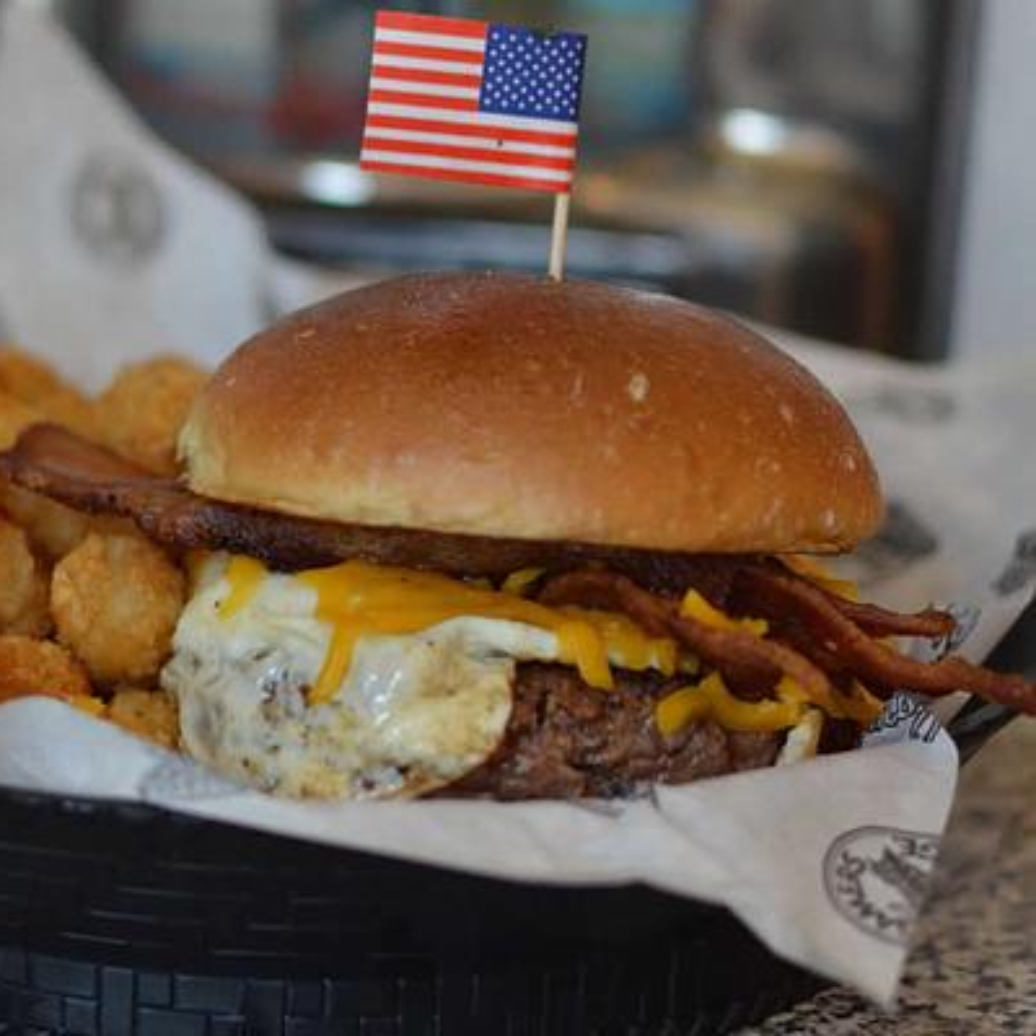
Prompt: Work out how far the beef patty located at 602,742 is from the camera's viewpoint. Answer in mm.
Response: 619 millimeters

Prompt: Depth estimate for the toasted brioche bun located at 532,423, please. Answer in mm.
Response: 622 millimeters

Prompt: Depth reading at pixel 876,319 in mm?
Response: 1211 millimeters

